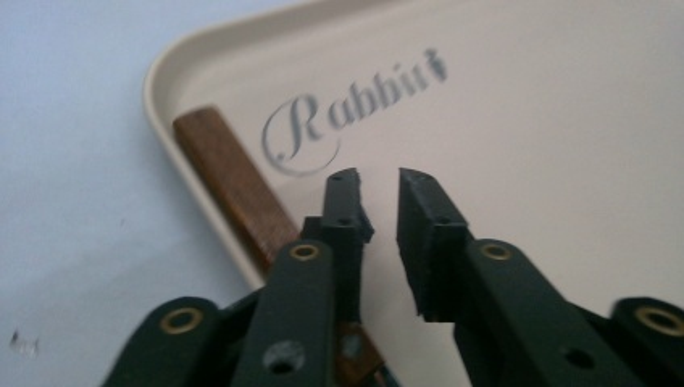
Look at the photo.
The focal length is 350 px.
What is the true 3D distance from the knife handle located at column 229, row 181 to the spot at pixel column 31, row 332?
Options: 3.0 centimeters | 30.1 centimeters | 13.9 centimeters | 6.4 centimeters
6.4 centimeters
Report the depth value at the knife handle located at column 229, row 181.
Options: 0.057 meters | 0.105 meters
0.105 meters
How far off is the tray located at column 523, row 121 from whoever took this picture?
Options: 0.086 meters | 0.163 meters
0.163 meters
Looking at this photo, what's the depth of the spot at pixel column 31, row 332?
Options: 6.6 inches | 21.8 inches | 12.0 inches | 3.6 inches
3.6 inches
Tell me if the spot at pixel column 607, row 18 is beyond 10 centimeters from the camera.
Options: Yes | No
Yes
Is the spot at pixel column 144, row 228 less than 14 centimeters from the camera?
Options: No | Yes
Yes
